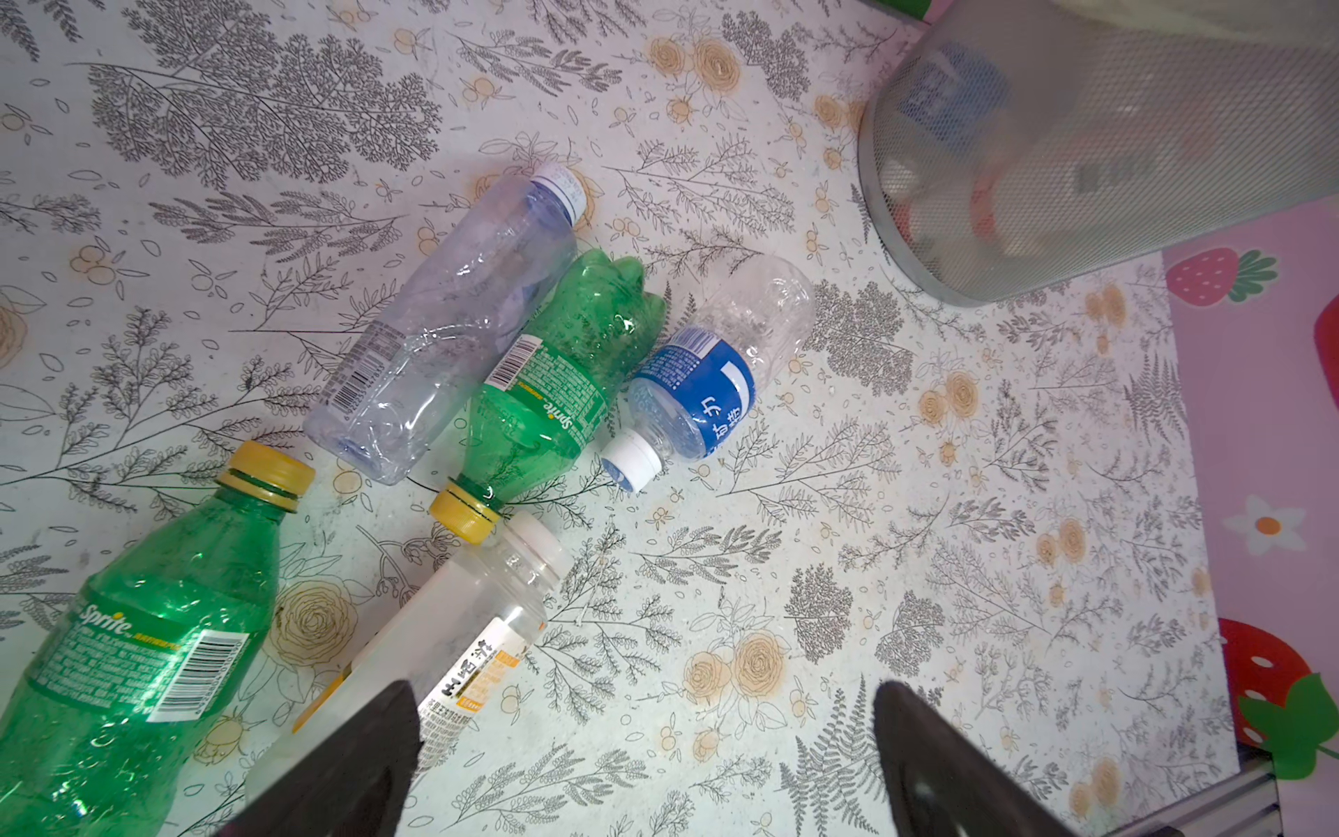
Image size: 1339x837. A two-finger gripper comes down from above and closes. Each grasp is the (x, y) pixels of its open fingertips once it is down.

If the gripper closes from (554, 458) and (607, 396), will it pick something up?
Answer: No

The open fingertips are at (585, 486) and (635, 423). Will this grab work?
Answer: Yes

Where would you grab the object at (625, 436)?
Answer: [[571, 459], [666, 465]]

